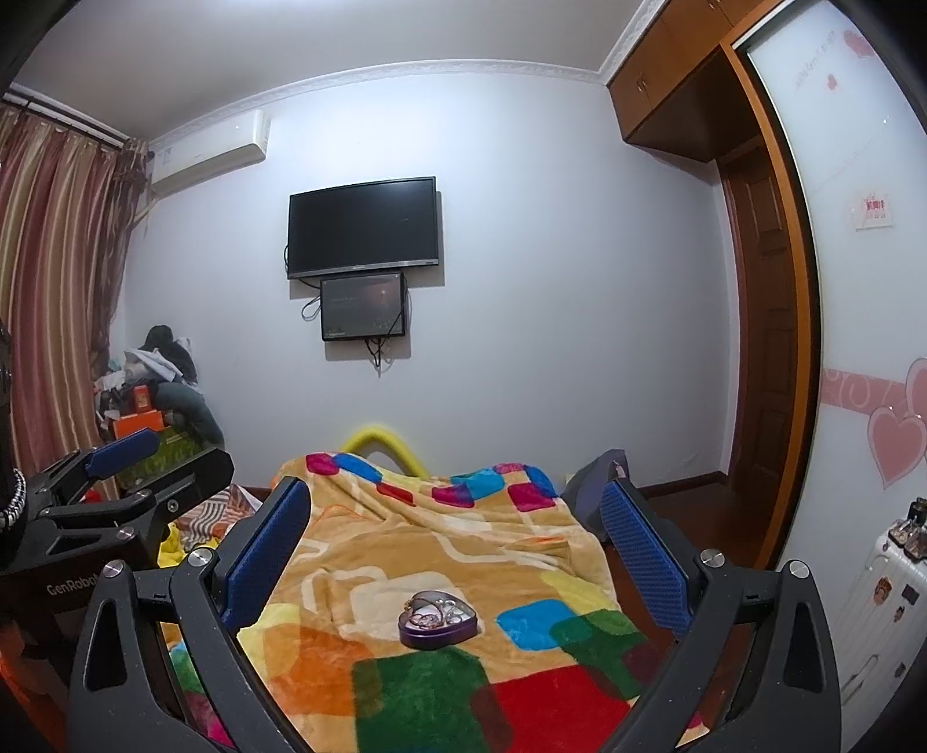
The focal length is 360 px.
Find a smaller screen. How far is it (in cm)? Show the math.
Location: (362, 313)
Endpoints: (361, 274), (367, 340)
Apparent size = sqrt((367 - 361)^2 + (340 - 274)^2) = 66 px
True size: about 30.2 cm
Distance from the camera = focal length * true size / apparent size = 360 * 30.2 / 66 = 164.7 cm
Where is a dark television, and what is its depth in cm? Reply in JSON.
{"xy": [362, 226], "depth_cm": 150.2}
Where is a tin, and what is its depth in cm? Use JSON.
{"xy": [437, 618], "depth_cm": 40.6}
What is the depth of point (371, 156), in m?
1.520
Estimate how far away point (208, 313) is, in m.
1.605
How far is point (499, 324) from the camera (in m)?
1.641
